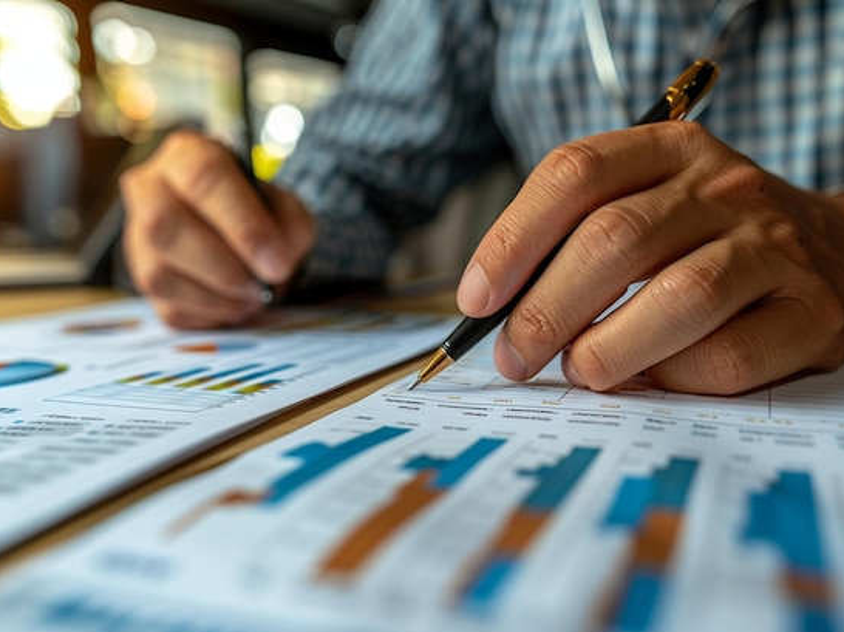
I'd like the distance from the camera to pixel column 470, row 524.
[1] 23.3 cm
[2] 35.9 cm
1
In three-dimensional space, how far apart are pixel column 713, row 546 and the gold pen clip at pixel column 691, row 90?
[1] 37.3 cm
[2] 8.0 cm
[3] 3.7 cm
[4] 17.3 cm
4
How far is the gold pen clip at pixel column 691, row 90 from me, looking through this camera?
[1] 35.5 cm
[2] 76.6 cm
[3] 52.2 cm
1
Guess how far the pen at pixel column 660, row 110 is from the lens.
[1] 12.1 cm
[2] 20.7 cm
[3] 35.3 cm
3
I need to know which of pixel column 775, row 93 and pixel column 713, row 546 is farther from the camera.
[1] pixel column 713, row 546
[2] pixel column 775, row 93
2
what depth is pixel column 193, row 217 at
[1] 78.1 cm
[2] 45.0 cm
[3] 25.9 cm
[4] 14.9 cm
2
Could you work out the distance between pixel column 470, row 524 and the pen at pixel column 660, row 110?
[1] 27.1 cm
[2] 17.0 cm
2
What distance is there between pixel column 193, row 217 and pixel column 775, row 93?
[1] 3.2 cm
[2] 25.1 cm
[3] 6.4 cm
[4] 12.7 cm
2
